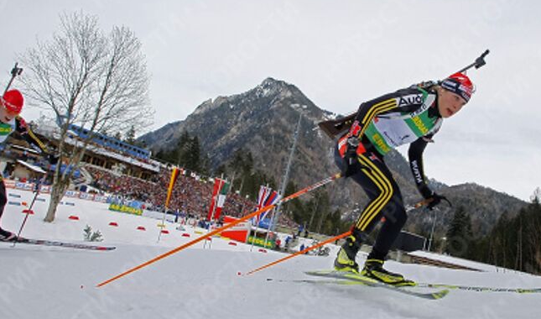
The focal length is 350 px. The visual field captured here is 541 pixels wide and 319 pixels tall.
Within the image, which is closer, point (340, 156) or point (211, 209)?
point (340, 156)

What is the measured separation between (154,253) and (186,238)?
14.6 m

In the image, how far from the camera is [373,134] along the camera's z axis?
399 centimetres

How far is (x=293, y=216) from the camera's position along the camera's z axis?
72589 millimetres

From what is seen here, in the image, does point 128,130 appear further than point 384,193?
Yes

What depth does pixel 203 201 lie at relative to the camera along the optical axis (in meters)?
45.9

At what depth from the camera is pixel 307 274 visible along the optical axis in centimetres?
443

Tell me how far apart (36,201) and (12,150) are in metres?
24.3

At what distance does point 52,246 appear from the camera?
461cm

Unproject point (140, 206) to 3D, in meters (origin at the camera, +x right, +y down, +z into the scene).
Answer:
(-11.21, 4.01, 29.77)

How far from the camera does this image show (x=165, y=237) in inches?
707

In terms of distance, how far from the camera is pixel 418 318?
2.68m

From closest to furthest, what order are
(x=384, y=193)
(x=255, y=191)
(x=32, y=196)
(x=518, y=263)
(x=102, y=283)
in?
(x=102, y=283), (x=384, y=193), (x=32, y=196), (x=518, y=263), (x=255, y=191)

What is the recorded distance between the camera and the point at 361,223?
3652 mm

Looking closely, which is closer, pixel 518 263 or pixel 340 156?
pixel 340 156

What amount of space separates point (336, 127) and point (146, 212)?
24.5 metres

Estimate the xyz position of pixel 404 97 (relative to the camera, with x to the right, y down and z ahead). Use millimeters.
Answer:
(1404, -647, 3735)

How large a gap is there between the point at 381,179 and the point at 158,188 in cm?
4472

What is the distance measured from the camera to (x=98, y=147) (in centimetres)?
1562

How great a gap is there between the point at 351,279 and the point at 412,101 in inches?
76.1

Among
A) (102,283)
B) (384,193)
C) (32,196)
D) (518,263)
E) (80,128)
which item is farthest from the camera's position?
(518,263)

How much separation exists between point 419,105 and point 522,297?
2197 mm

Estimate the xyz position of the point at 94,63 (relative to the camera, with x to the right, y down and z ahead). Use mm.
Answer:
(-7824, -4263, 15144)
